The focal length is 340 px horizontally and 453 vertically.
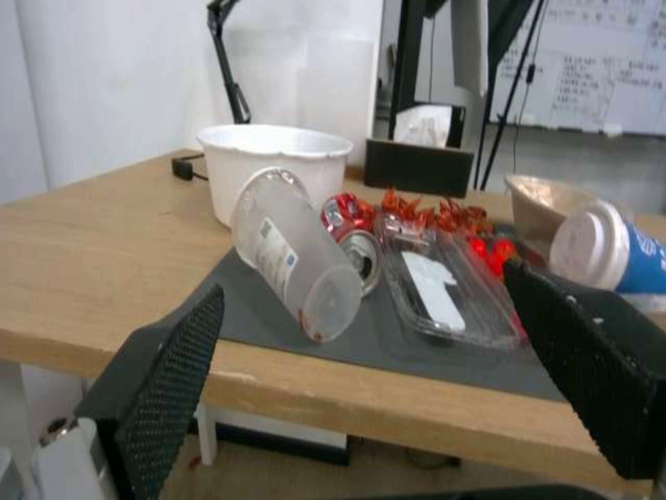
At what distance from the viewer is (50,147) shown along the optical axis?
3.021 feet

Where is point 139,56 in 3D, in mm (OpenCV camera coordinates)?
(-474, -366, 819)

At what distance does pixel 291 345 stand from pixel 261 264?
65 mm

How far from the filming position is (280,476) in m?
1.036

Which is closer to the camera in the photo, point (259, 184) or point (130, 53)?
point (259, 184)

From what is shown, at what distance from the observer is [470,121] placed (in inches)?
99.78

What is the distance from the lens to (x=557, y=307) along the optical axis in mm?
87

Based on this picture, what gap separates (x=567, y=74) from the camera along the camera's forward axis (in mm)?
2254

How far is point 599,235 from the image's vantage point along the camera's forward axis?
1.090 ft

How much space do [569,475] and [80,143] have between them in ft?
3.716

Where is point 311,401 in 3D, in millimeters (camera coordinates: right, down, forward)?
(-15, 74, 230)

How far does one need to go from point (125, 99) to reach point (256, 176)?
0.738 metres

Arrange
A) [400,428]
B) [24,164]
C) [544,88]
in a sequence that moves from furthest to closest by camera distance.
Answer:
[544,88]
[24,164]
[400,428]

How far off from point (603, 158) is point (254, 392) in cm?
328.9

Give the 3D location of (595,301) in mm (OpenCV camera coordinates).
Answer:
(64, 8, 82)

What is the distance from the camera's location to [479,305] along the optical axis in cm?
31.2

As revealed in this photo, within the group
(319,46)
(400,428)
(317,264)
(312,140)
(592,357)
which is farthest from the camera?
(319,46)

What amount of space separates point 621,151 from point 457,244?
3.082m

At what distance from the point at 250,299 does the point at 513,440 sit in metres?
0.224

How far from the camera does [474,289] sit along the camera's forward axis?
330 mm

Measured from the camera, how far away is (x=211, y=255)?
0.390 meters

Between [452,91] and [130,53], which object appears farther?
[452,91]

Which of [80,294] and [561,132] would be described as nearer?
[80,294]
